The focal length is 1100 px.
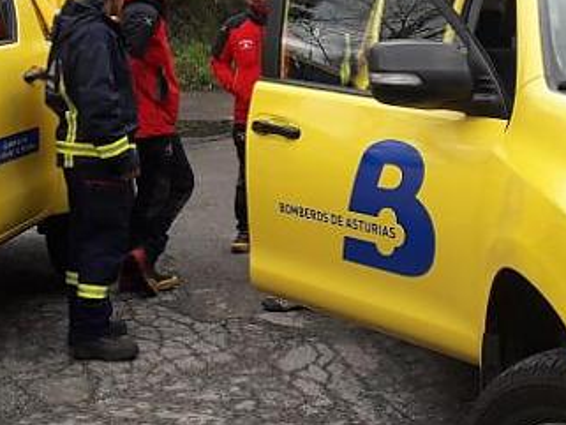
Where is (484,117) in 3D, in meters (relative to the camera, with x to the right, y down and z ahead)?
(0.56, -0.27, 3.08)

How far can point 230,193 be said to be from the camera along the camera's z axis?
8.32 m

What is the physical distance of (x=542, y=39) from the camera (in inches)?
120

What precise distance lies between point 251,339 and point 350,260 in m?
1.44

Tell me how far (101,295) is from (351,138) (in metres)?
1.55

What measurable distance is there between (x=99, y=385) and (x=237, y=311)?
1.13 meters

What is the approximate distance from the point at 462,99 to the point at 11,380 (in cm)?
240

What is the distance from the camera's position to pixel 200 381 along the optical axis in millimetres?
4482

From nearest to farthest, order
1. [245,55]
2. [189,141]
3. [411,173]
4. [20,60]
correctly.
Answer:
[411,173]
[20,60]
[245,55]
[189,141]

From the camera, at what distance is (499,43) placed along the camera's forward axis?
3.45 meters

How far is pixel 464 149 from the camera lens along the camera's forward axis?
3114mm

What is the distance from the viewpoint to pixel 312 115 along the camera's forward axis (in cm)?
384

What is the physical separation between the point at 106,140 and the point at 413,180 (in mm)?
1575

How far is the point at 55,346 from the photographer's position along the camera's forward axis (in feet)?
16.2

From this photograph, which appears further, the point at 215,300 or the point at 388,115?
the point at 215,300

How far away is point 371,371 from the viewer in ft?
15.1

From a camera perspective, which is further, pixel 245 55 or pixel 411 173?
pixel 245 55

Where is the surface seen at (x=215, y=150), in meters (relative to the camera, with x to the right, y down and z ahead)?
(-0.62, -0.57, 10.25)

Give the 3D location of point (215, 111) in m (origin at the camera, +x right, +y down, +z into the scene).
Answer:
(-0.76, -1.13, 12.45)

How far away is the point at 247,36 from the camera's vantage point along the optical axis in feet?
20.8

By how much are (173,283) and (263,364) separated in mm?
1290

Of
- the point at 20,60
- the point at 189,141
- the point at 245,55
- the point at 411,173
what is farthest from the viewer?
the point at 189,141

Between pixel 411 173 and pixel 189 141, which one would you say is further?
pixel 189 141
